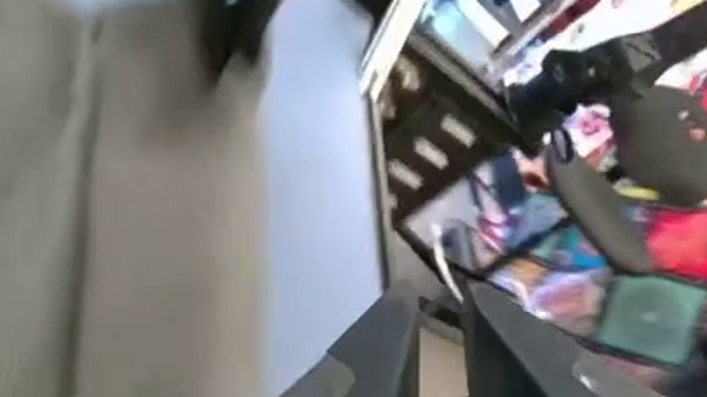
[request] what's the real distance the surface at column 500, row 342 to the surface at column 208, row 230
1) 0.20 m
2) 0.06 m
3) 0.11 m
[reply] 1
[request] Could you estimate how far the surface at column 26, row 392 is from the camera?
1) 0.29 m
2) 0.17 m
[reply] 2
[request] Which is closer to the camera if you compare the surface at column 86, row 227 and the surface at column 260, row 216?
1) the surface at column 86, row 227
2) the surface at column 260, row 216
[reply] 1
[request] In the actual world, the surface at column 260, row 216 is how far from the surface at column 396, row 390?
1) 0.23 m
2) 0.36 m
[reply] 1
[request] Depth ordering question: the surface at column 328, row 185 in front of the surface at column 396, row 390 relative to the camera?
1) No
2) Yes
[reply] 1
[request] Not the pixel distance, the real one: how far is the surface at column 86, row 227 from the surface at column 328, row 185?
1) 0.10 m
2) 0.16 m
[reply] 2
